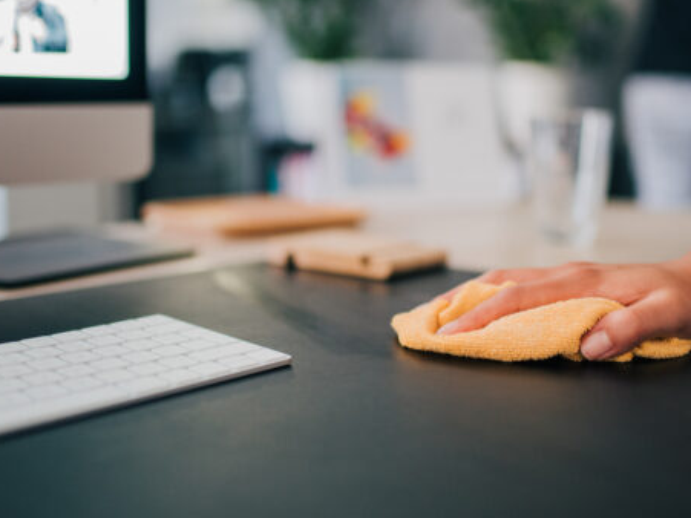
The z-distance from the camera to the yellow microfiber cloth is 2.1 ft.
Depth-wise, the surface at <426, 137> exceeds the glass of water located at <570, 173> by 1.1 ft.
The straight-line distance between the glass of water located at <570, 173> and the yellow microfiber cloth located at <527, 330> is 1.3 ft.
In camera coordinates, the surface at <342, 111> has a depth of 4.4 ft.
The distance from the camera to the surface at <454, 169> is 4.3 ft.
